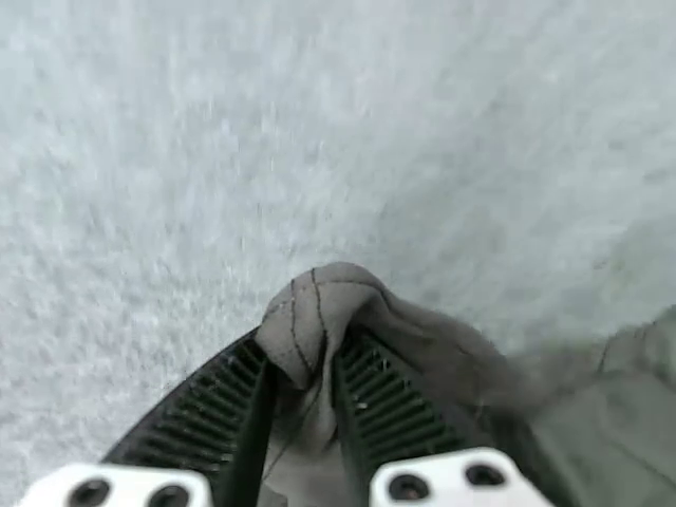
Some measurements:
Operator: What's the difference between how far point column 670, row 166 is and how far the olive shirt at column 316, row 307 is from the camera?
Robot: about 18.5 centimeters
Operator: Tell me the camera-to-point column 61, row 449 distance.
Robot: about 24.1 centimeters
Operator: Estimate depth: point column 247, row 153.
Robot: about 27.4 centimeters
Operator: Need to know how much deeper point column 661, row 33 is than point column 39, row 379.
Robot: about 6.7 centimeters
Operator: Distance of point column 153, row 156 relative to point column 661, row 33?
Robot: about 33.1 centimeters
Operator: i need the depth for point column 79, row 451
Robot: about 24.2 centimeters
